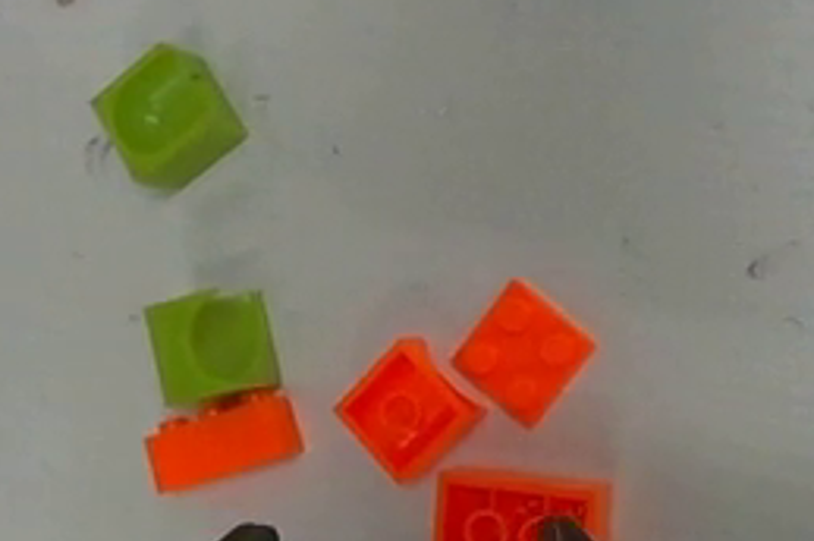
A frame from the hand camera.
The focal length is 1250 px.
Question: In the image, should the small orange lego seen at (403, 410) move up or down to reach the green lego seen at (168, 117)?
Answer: Up.

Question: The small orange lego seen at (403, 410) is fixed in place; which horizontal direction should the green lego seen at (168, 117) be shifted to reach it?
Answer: Right.

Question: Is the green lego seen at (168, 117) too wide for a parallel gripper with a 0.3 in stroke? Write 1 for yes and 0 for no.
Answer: 1

